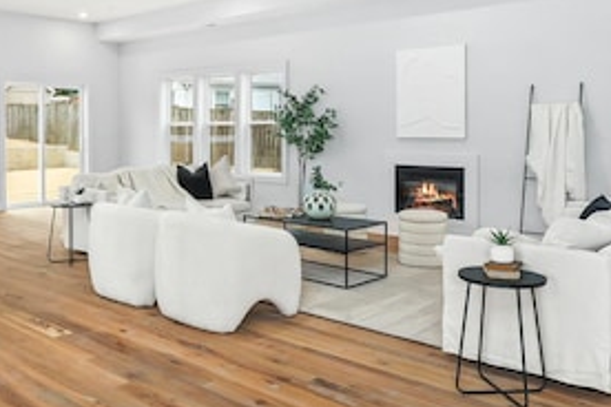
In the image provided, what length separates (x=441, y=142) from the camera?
7326 mm

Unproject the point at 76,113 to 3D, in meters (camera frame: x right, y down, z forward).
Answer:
(-3.85, -1.50, 10.31)

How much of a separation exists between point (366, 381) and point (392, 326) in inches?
37.1

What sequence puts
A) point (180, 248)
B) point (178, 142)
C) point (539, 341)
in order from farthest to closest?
point (178, 142), point (180, 248), point (539, 341)

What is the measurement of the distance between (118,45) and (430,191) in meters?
6.23

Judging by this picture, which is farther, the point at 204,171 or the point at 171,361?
the point at 204,171

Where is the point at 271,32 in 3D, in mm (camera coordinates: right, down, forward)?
(-487, -2374, 8637)

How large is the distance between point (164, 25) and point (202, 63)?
809 millimetres

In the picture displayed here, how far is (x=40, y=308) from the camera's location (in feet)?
15.1

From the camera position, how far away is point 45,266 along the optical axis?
5.88m

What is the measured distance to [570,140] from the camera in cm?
634

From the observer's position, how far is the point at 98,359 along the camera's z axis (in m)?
3.70

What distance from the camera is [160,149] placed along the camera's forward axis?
1026cm

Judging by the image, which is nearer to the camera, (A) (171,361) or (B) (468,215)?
(A) (171,361)

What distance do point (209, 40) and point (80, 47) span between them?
2.39 metres

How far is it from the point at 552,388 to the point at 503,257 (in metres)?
0.70

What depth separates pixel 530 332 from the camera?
3686 mm

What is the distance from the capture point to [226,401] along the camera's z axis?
325 centimetres

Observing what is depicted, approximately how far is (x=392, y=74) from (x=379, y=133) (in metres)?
0.72

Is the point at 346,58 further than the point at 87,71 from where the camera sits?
No

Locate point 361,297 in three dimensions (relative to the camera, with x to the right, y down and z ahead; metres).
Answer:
(0.40, 0.68, 5.13)

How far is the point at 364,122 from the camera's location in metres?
7.86

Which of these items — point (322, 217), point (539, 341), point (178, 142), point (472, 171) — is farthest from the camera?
point (178, 142)
